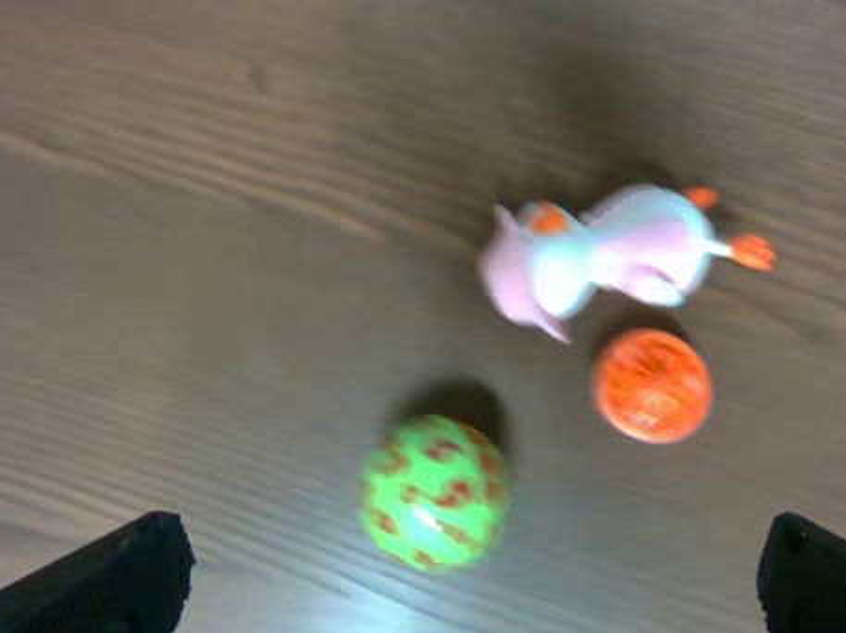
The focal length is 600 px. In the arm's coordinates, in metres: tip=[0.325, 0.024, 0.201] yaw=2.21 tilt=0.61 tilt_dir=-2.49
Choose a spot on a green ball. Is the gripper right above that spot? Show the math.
Green ball: pixel (435, 474)
Going straight down, the gripper lands at: (463, 472)
Offset right in the picture ≈ -0.011 m
Offset up in the picture ≈ 0.000 m
Picture right, in the arm's axes = (cos(yaw), sin(yaw)) = (cos(2.21), sin(2.21)) = (-0.597, 0.803)
Picture up, in the arm's axes = (-sin(yaw), cos(yaw)) = (-0.803, -0.597)
Move = offset right × picture right + offset up × picture up = -0.011 × (-0.597, 0.803) + 0.000 × (-0.803, -0.597) = (0.007, -0.009) m
Target = tip + move = (0.325, 0.024) + (0.007, -0.009) = (0.332, 0.015) m
Distance to move = √(0.007² + (-0.009)²) = 0.011 m
Lined up (within 0.02 m)? 0.011 < 0.02, so yes
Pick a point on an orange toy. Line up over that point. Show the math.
Orange toy: pixel (654, 391)
Going straight down, the gripper lands at: (463, 472)
Offset right in the picture ≈ 0.089 m
Offset up in the picture ≈ 0.036 m
Picture right, in the arm's axes = (cos(yaw), sin(yaw)) = (cos(2.21), sin(2.21)) = (-0.597, 0.803)
Picture up, in the arm's axes = (-sin(yaw), cos(yaw)) = (-0.803, -0.597)
Move = offset right × picture right + offset up × picture up = 0.089 × (-0.597, 0.803) + 0.036 × (-0.803, -0.597) = (-0.082, 0.050) m
Target = tip + move = (0.325, 0.024) + (-0.082, 0.050) = (0.243, 0.074) m
Distance to move = √((-0.082)² + 0.050²) = 0.096 m
Lined up already (within 0.02 m)? 0.096 ≥ 0.02, so no
